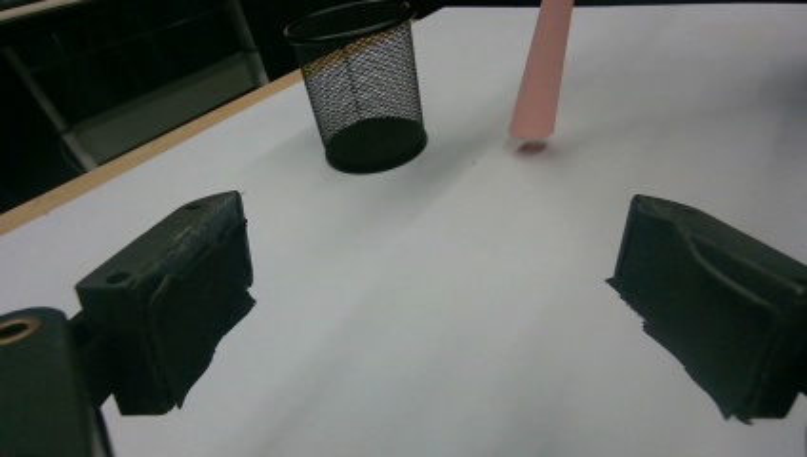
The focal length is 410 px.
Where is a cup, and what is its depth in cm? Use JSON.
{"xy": [351, 39], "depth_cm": 24.7}
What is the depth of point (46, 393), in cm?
4.3
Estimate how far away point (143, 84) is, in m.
1.57
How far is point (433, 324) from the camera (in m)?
0.19
